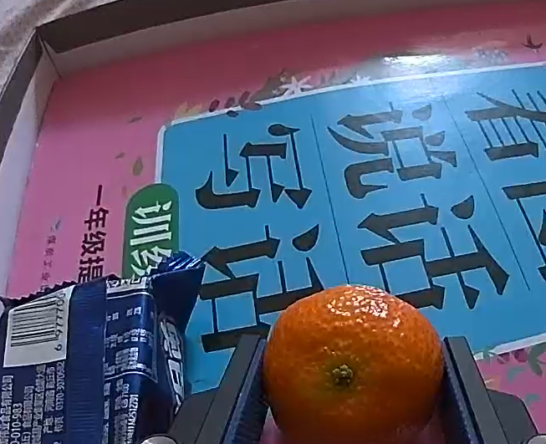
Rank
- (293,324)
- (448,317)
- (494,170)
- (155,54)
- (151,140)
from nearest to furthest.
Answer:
(293,324) → (448,317) → (494,170) → (151,140) → (155,54)

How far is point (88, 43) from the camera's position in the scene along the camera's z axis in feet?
0.721

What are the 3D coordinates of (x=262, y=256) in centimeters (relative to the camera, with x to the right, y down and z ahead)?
(-0.3, 1.0, 15.5)

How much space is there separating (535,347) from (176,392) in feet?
0.311

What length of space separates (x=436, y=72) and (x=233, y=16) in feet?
0.304

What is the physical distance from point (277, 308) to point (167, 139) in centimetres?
8.5

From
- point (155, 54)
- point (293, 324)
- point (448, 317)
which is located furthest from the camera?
point (155, 54)

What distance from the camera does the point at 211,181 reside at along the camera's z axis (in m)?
0.176

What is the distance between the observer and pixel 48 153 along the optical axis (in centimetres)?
19.9

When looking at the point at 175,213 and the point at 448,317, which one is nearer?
the point at 448,317

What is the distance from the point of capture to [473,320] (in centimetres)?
13.1

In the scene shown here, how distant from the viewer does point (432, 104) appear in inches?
7.14

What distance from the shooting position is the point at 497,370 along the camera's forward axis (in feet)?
0.400

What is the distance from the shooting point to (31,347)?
0.395 ft

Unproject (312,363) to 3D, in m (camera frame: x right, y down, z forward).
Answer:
(0.007, 0.028, 0.101)

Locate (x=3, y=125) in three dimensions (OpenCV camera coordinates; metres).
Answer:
(-0.108, -0.037, 0.183)

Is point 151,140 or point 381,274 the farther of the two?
point 151,140

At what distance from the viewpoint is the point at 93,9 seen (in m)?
0.211

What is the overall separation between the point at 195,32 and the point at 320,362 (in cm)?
17.1

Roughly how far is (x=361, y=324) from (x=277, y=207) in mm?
69

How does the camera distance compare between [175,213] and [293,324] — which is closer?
[293,324]

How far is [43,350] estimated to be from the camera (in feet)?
0.390

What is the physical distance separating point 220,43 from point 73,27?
0.232ft
